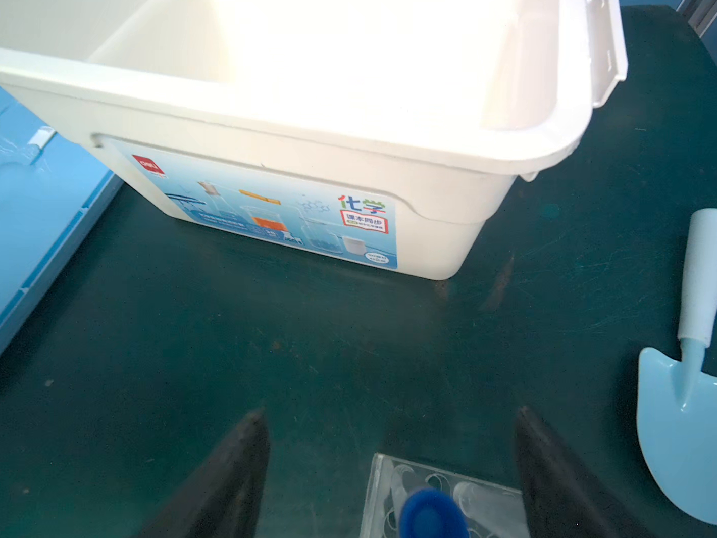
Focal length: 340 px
I want to know how far the surface at (122, 433) is from the surface at (486, 74). (Unit: cm) 39.5
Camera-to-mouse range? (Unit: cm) not found
